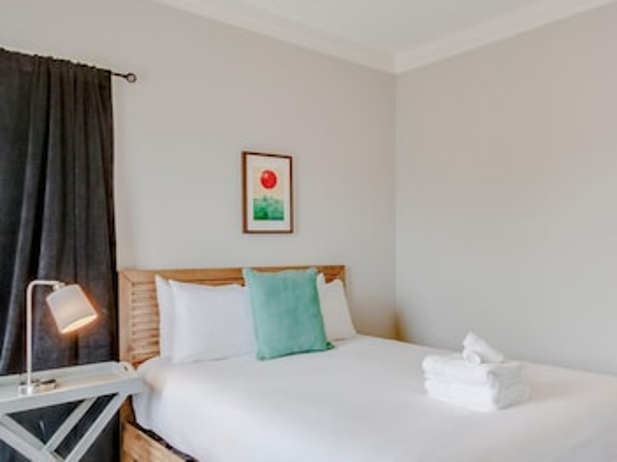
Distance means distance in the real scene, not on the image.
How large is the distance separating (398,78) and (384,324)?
6.34 feet

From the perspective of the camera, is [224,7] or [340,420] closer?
[340,420]

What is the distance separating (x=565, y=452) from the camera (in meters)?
1.73

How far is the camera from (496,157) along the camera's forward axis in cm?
350

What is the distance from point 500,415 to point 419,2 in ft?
8.21

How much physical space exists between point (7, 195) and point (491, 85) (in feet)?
9.32

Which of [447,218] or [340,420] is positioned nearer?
[340,420]

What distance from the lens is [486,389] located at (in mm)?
1891

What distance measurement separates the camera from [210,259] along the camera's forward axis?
11.0 ft

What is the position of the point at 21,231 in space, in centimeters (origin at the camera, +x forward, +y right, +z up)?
(266, -130, 0)

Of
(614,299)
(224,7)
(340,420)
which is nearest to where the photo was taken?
(340,420)

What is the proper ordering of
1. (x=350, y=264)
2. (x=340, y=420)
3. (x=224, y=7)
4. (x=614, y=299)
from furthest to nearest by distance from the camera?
1. (x=350, y=264)
2. (x=224, y=7)
3. (x=614, y=299)
4. (x=340, y=420)

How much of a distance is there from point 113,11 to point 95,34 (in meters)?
0.17

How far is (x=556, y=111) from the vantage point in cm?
314

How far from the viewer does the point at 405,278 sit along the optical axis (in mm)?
4172

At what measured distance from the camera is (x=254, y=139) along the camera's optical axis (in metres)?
3.54

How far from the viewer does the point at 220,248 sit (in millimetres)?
3402

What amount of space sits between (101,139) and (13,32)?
0.60 m

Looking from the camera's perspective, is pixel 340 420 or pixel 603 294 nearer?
pixel 340 420

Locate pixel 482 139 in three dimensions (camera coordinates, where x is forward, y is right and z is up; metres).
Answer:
(3.60, 1.18, 0.62)

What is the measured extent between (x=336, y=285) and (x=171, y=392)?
1355 mm

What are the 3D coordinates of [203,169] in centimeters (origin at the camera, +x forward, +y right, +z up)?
(333, -61, 36)

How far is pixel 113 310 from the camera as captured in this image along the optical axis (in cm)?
292
